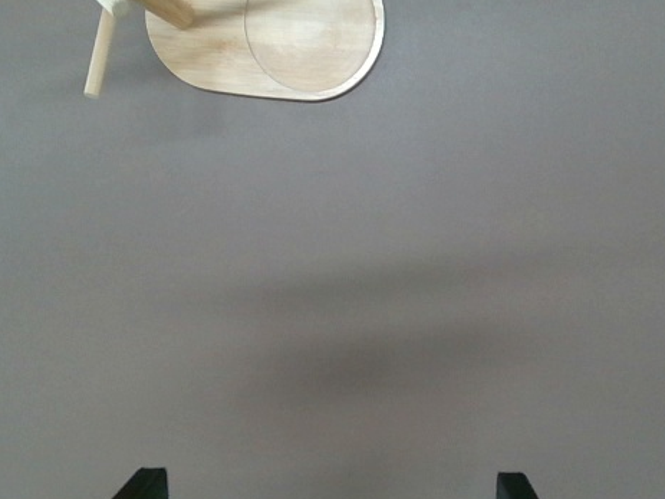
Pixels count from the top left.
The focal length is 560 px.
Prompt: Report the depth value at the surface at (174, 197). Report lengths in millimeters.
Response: 566

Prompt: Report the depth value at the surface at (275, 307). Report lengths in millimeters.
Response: 576

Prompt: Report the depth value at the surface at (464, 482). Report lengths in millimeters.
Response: 593

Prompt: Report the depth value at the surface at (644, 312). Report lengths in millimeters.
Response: 543

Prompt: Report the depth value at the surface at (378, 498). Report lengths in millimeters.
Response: 605

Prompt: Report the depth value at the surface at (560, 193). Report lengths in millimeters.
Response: 530

